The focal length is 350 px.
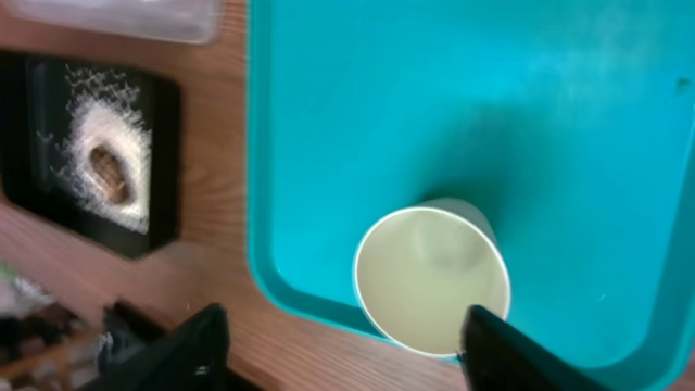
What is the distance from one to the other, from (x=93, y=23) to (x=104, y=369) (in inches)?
15.58

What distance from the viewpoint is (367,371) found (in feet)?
0.985

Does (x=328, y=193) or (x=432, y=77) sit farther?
(x=328, y=193)

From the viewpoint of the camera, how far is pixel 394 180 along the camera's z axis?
0.864 ft

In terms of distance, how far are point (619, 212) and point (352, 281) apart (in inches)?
7.43

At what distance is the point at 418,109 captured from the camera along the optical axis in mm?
248

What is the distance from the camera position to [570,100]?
0.210 m

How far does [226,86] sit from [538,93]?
0.821 feet

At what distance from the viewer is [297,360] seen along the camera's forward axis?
0.331 metres

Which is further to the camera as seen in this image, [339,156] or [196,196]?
[196,196]

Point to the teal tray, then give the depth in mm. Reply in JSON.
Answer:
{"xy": [565, 130], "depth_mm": 213}

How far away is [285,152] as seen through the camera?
0.984 feet

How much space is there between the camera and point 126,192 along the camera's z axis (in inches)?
14.63

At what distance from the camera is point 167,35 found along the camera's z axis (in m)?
0.331

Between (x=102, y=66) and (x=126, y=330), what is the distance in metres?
0.295

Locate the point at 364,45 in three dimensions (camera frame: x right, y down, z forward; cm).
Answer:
(1.5, -10.9, 25.8)

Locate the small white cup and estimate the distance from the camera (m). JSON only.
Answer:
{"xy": [432, 280], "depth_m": 0.234}

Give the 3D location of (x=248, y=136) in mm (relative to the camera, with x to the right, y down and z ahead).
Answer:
(-86, -52, 315)

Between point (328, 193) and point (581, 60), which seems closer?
point (581, 60)
